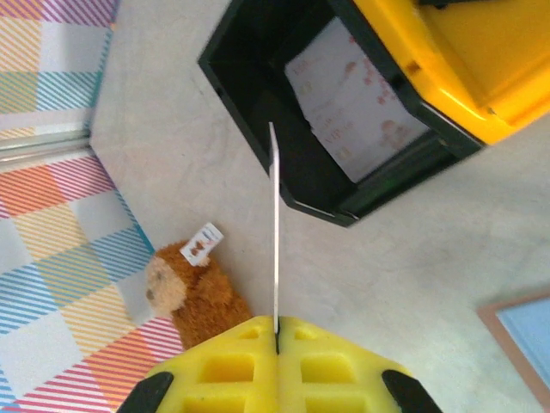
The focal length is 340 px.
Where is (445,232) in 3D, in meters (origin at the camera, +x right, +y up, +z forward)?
(0.137, -0.020, 0.264)

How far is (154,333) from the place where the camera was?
0.579 m

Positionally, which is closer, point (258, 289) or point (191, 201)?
point (258, 289)

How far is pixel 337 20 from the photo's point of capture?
262 millimetres

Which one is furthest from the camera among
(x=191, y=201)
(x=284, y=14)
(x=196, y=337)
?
(x=191, y=201)

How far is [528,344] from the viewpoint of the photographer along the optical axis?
0.780 feet

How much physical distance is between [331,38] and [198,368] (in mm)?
270

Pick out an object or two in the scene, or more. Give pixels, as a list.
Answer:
- card [275,224]

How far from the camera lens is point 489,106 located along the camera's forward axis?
182 mm

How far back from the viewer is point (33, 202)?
1.907 feet

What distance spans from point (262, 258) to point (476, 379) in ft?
0.794

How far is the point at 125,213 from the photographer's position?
66.2 cm

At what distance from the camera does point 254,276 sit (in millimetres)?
437

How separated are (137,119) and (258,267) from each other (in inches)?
11.47

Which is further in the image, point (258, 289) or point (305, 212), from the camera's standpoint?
point (258, 289)

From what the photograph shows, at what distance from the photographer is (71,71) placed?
534 millimetres

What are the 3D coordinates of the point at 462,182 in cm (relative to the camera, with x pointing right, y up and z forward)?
(14.0, 1.8, 24.5)

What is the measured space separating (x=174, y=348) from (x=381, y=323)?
0.394 m
